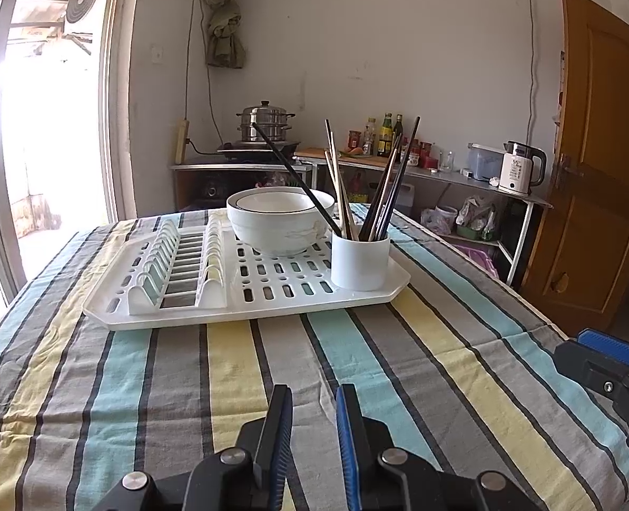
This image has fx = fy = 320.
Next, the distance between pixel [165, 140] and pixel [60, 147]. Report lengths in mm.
777 mm.
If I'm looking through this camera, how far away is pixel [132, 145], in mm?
1238 mm.
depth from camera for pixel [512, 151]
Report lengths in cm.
120.0 cm.
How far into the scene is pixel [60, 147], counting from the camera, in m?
1.422 m.
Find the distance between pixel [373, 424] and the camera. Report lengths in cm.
8.8 cm.
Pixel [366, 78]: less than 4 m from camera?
Yes.
